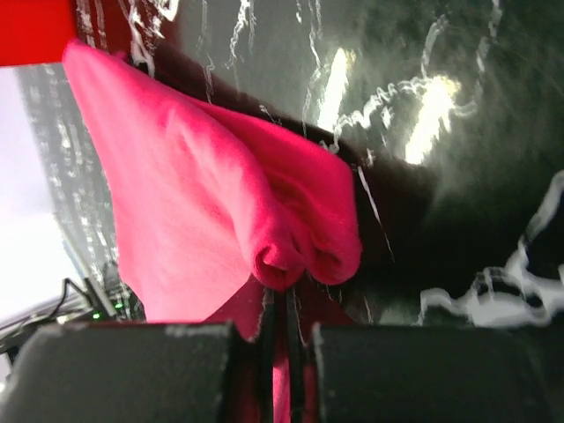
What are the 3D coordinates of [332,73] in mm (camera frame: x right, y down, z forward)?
(15, -46, 111)

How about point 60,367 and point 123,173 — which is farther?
point 123,173

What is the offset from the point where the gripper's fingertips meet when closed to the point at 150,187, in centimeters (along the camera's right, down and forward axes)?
(-7.3, -3.5, 4.1)

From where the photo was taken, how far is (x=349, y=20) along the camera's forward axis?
10.0 centimetres

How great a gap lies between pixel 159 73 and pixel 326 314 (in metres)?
0.175

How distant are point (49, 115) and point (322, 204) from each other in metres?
0.502

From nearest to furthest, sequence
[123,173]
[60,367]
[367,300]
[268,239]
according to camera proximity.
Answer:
[60,367] → [268,239] → [367,300] → [123,173]

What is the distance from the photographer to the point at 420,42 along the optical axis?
88mm

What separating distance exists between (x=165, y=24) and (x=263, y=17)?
7.8cm

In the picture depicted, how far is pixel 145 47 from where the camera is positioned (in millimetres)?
199

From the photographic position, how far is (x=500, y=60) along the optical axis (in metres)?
0.076

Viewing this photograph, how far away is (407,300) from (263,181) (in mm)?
65

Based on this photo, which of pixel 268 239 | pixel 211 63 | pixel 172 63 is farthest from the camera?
pixel 172 63

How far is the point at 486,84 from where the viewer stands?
8.0 centimetres

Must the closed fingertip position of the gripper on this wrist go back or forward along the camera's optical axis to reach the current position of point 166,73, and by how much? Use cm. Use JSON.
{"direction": "forward", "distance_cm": 4.2}

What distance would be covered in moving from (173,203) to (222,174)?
5.7 cm

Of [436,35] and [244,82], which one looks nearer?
[436,35]

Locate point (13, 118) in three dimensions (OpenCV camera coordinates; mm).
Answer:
(-496, -177, 622)

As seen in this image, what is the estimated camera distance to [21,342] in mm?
545

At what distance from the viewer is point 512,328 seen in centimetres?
9.4

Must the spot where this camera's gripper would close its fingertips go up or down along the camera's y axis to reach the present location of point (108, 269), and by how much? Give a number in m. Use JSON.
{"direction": "down", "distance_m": 0.059}

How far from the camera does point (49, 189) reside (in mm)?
719

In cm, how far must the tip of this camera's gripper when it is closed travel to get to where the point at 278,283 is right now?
4.4

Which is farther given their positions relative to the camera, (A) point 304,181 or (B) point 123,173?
(B) point 123,173

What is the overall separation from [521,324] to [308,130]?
0.290 ft

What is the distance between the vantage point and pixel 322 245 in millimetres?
121

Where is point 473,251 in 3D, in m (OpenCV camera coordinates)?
(0.052, 0.010, 0.095)
